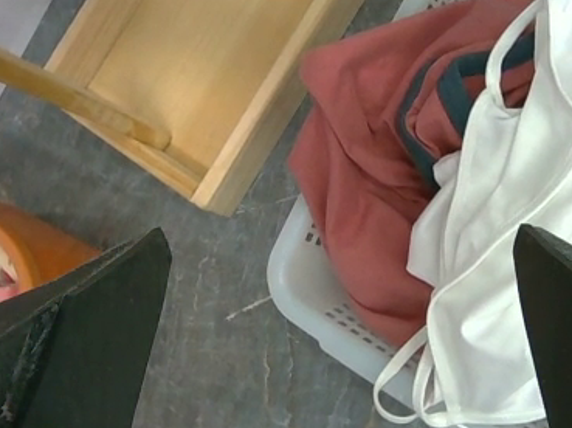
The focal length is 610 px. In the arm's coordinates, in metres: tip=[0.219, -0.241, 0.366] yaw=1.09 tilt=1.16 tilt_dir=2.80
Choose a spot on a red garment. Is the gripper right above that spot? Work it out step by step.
Red garment: at (354, 179)
Going straight down, the gripper lands at: (456, 288)
Error right in the image ≈ -0.068 m
Error up in the image ≈ 0.075 m
Image right, in the arm's axes = (cos(yaw), sin(yaw)) = (cos(1.09), sin(1.09)) = (0.462, 0.887)
Image up, in the arm's axes = (-sin(yaw), cos(yaw)) = (-0.887, 0.462)
Move = error right × image right + error up × image up = -0.068 × (0.462, 0.887) + 0.075 × (-0.887, 0.462) = (-0.098, -0.026) m
Goal = tip + move = (0.219, -0.241) + (-0.098, -0.026) = (0.121, -0.267) m
Length of the move = √((-0.098)² + (-0.026)²) = 0.101 m
Lined up (within 0.02 m)? 0.101 ≥ 0.02, so no
